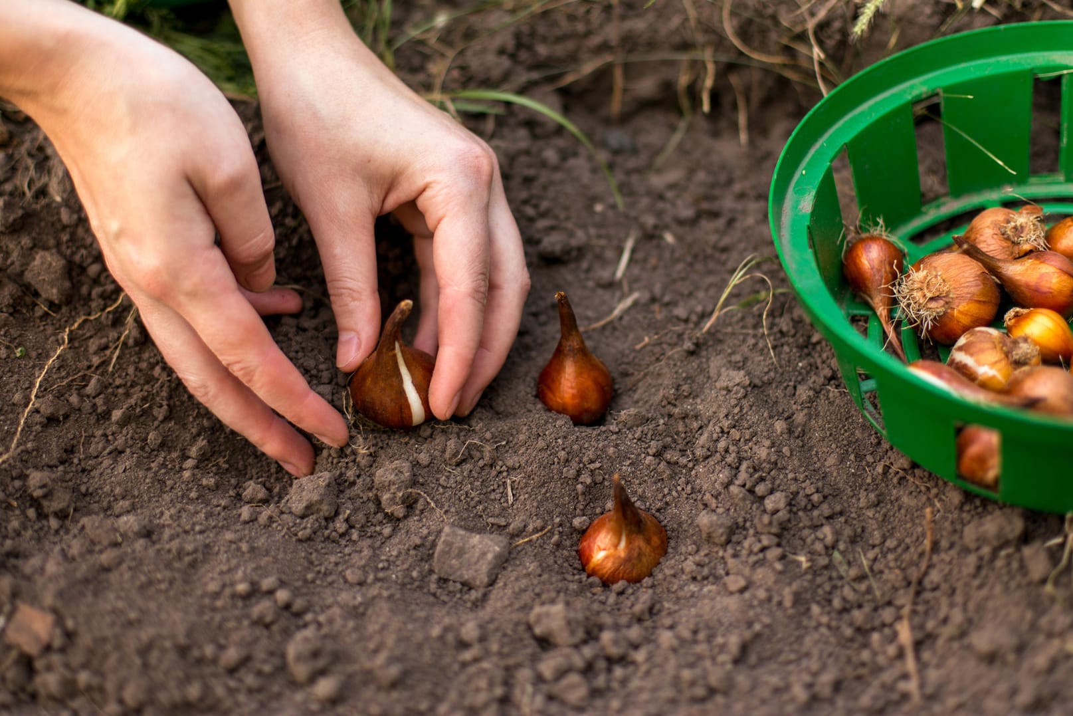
Q: Compared with the green grass blade near (549, 115), is the small gray stone near (469, 556) closer to the camera?
A: Yes.
Q: Compared with pixel (646, 471), is pixel (678, 121) closer to the camera?
A: No.
Q: Compared with pixel (181, 582), is pixel (472, 73) closer to the camera?
A: No.
